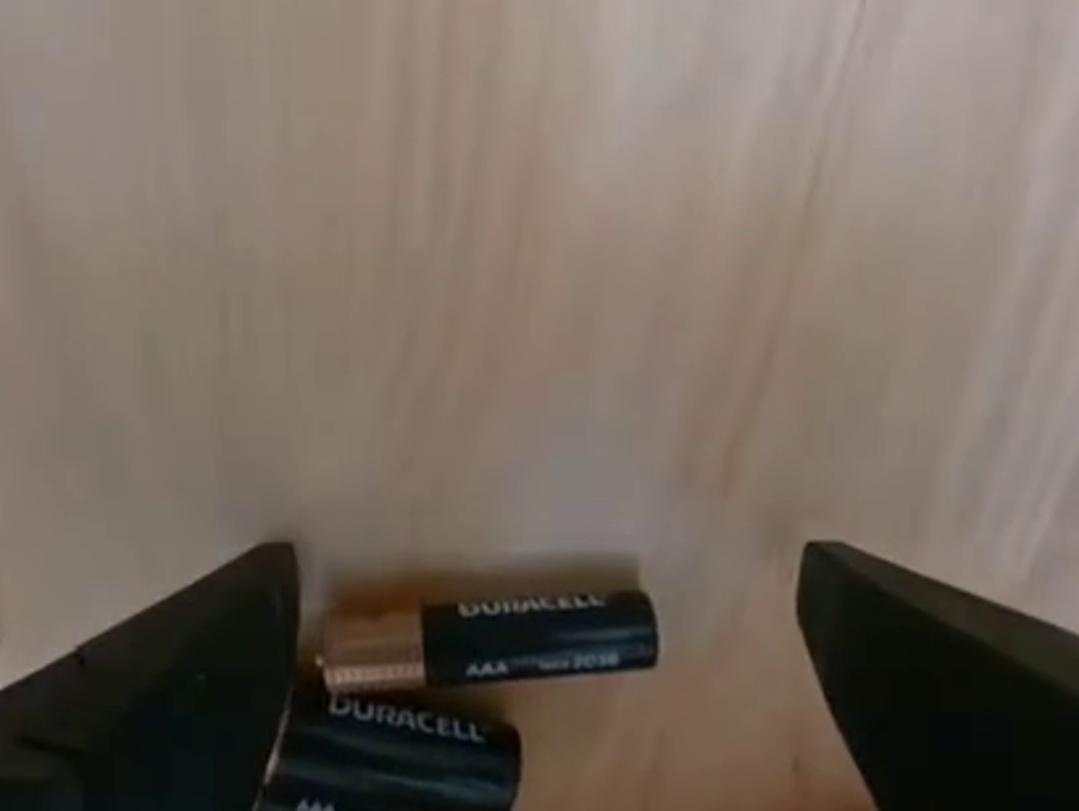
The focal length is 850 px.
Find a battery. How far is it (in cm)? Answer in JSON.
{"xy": [509, 638], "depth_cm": 10.7}
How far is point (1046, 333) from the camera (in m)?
0.102
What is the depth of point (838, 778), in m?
0.131
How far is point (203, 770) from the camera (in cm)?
7.7
